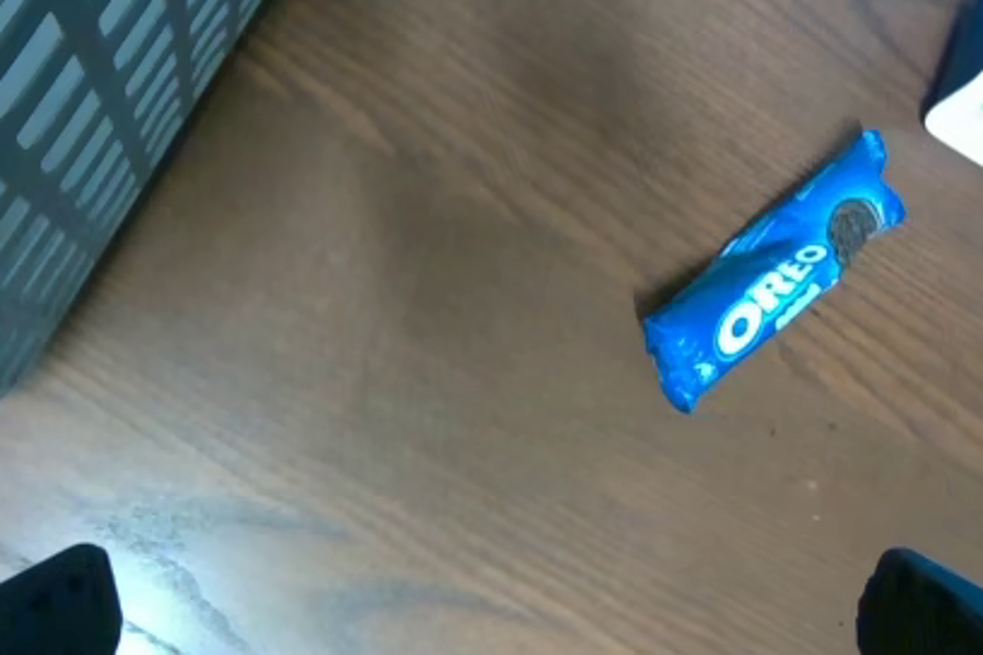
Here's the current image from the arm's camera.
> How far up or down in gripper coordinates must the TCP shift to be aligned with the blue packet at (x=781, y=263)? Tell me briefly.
Shift 8.6 cm down.
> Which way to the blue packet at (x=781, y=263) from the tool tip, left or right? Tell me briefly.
From what I can see, right.
